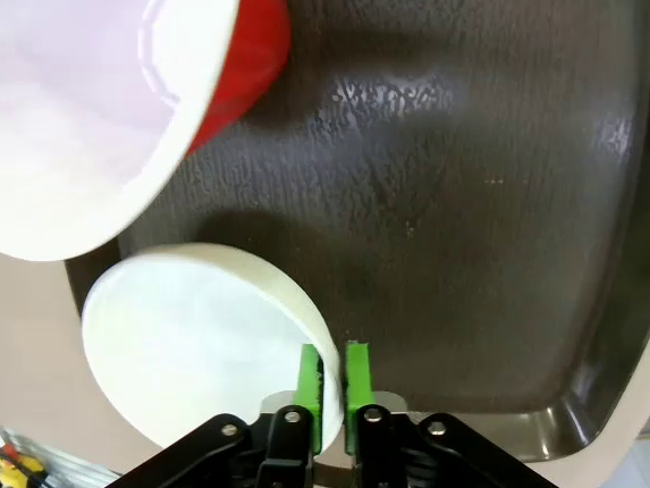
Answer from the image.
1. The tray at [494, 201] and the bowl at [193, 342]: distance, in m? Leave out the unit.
0.140
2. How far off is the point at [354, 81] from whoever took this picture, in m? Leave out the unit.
0.153
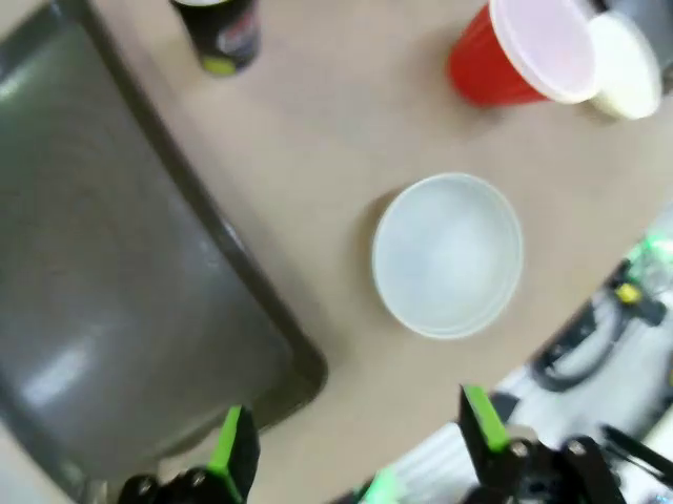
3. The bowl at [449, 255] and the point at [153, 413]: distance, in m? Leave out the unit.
0.275
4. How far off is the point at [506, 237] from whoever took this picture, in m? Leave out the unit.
0.303
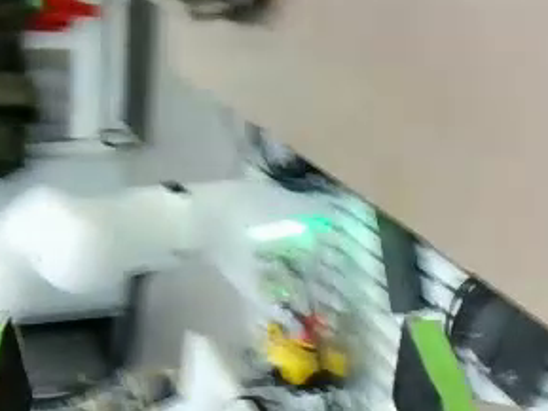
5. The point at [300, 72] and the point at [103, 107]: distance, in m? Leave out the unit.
3.550
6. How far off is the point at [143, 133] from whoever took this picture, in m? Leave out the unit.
4.248
